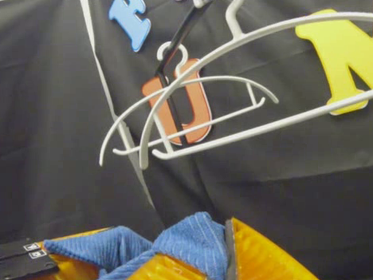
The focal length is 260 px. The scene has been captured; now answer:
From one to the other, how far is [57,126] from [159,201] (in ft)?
1.95

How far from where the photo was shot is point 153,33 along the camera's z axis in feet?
2.96

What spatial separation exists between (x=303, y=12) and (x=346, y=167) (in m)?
0.49

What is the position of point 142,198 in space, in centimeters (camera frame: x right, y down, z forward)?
(-20.4, 30.0, 112.0)

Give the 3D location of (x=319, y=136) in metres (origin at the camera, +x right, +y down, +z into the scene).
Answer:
(0.356, -0.008, 0.620)

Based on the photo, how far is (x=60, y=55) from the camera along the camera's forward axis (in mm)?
1002

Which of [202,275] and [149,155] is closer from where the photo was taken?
[202,275]

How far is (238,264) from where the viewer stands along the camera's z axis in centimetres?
9.1

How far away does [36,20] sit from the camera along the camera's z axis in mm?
936

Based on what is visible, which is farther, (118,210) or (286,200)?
(118,210)

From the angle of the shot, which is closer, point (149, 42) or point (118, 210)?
point (149, 42)

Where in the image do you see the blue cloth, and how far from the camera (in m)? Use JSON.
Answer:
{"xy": [184, 243], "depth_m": 0.109}

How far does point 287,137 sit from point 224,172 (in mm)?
280

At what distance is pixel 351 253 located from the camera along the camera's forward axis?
65.4cm

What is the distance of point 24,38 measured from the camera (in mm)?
916

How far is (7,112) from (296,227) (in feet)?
4.22

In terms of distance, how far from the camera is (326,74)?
0.55m

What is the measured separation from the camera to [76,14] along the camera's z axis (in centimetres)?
104.6
